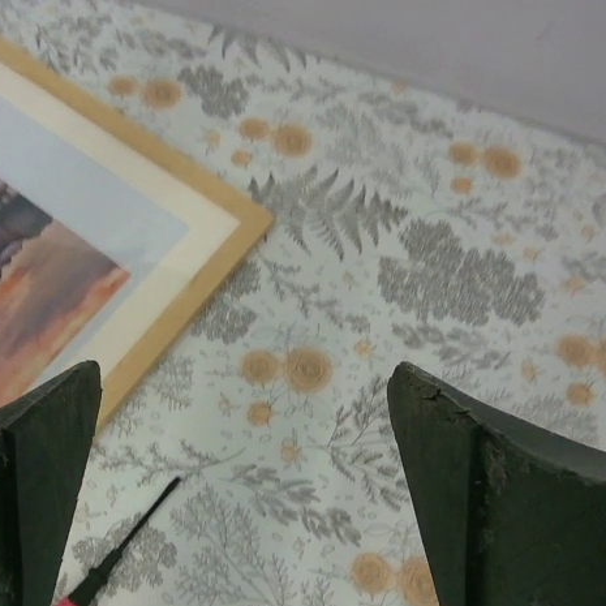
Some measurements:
- Euclidean distance, fingertips → the red-handled screwdriver near (76, 600)?
- 29.2 centimeters from the fingertips.
